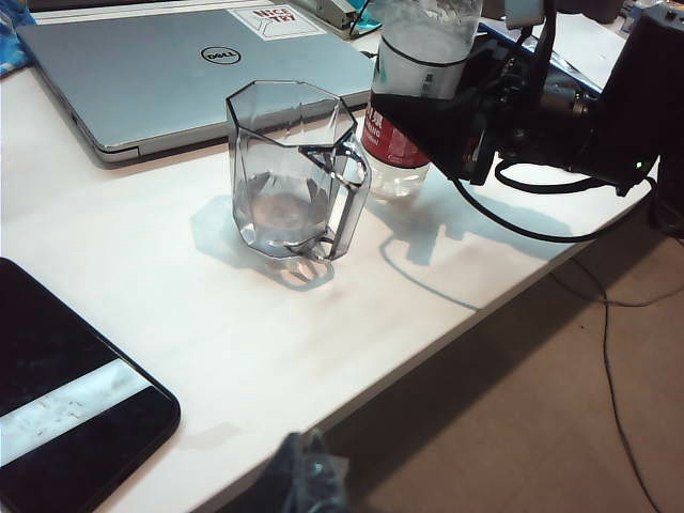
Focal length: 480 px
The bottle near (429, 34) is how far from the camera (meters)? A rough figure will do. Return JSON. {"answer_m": 0.33}
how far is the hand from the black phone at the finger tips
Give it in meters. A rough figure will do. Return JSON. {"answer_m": 0.20}
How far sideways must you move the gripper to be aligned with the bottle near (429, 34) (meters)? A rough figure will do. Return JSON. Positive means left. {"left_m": -0.06}
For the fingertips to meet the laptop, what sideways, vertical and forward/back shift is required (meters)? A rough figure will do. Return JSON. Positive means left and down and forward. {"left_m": 0.18, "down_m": 0.00, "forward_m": 0.40}
